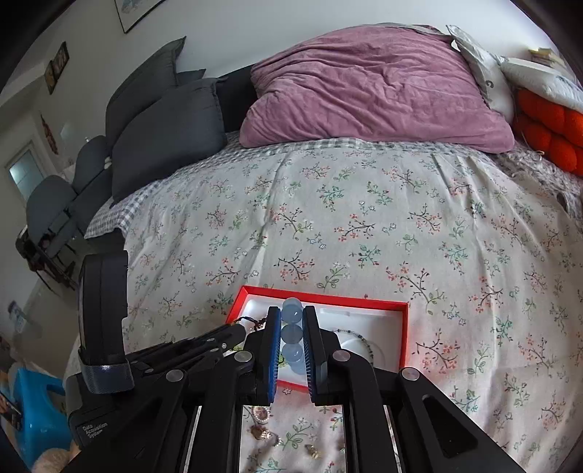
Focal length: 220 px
1. For my depth test, please say which of pixel (149, 228) and pixel (234, 311) is the farther object.
A: pixel (149, 228)
B: pixel (234, 311)
A
2. Not the pixel distance, the real one: how far is pixel (275, 273) from pixel (228, 198)?
A: 32.5 in
B: 8.3 in
C: 20.6 in
D: 13.1 in
B
3. Is pixel (255, 342) nearer to the point the photo was taken from than pixel (228, 198)?
A: Yes
B: No
A
4. Which is closer: pixel (275, 273), pixel (200, 203)?
A: pixel (200, 203)
B: pixel (275, 273)
B
